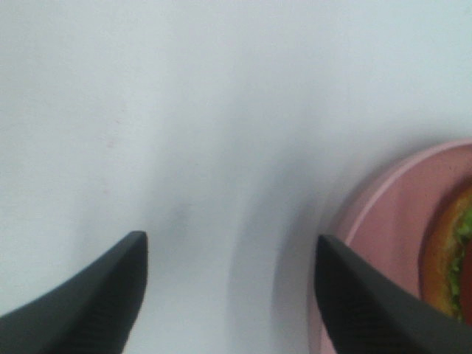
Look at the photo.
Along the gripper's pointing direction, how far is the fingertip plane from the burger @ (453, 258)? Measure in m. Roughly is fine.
0.05 metres
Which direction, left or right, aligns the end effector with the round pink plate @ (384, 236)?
right
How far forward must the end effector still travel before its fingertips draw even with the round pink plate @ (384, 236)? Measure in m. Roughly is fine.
0.06 metres
